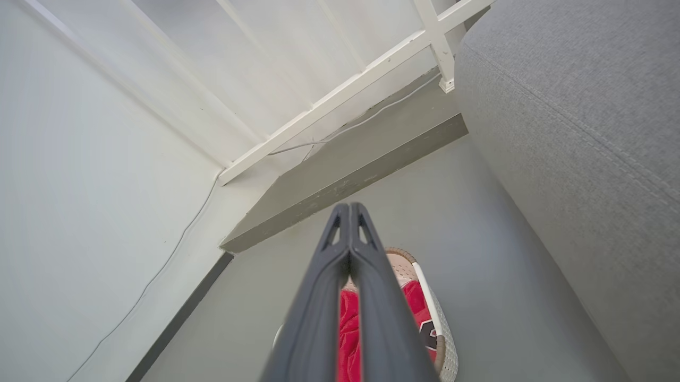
**From the surface at 421,88, how far is the surface at 63,134? Round it. Write numbers in words.**
Forty-three inches

**How far is the surface at 63,134 from where the picture was taken? Round it. Write numbers in words.**
Twenty-seven inches

**What is the depth value of the surface at 345,126? Round it. Write numbers in words.**
Forty-two inches

**closest to cam between the surface at 421,88 and the surface at 464,187?**
The surface at 464,187

**What distance is the surface at 175,290 from the camera at? Round it. Write numbers in words.**
Thirty-eight inches

**What's the range from the camera to the surface at 546,352? Round it. Write numbers in words.**
Fourteen inches

**depth from camera for the surface at 543,275
Round it. Write numbers in words.**
Sixteen inches

